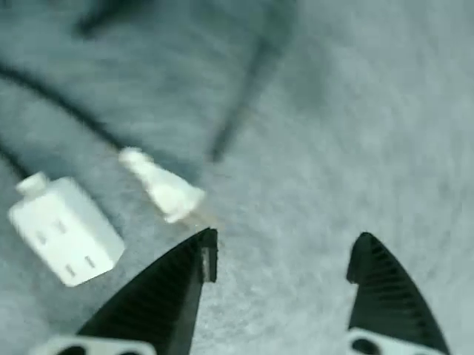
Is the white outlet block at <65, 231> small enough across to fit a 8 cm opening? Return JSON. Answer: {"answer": true}
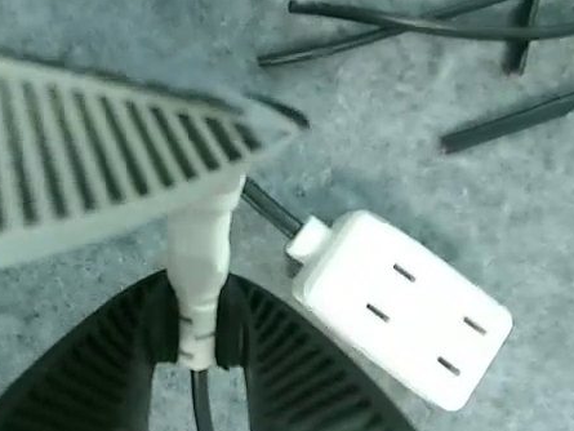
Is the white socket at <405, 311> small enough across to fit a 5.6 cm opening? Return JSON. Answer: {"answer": true}
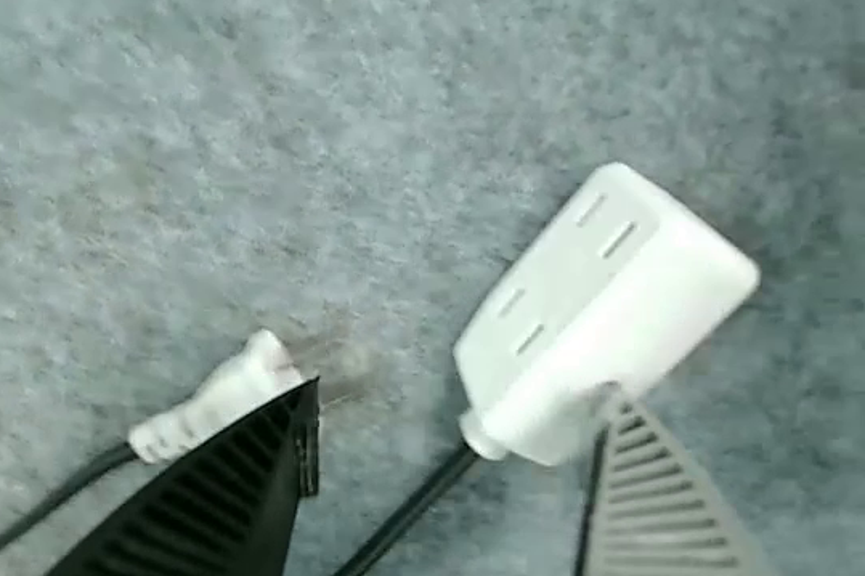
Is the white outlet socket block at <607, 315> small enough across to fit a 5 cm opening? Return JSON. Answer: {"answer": true}
